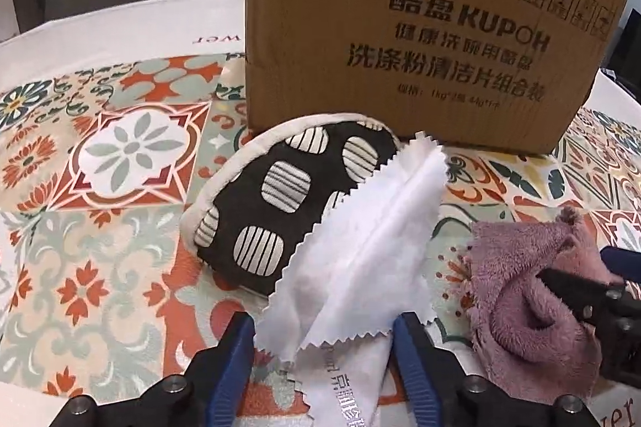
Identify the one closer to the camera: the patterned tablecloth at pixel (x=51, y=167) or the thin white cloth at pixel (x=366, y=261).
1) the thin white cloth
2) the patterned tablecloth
1
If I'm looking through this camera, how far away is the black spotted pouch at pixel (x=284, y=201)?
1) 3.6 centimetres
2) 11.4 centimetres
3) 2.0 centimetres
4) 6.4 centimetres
2
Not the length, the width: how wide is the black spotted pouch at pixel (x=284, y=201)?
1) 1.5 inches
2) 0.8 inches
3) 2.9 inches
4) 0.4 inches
1
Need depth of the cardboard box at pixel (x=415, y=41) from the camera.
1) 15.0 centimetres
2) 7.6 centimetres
1
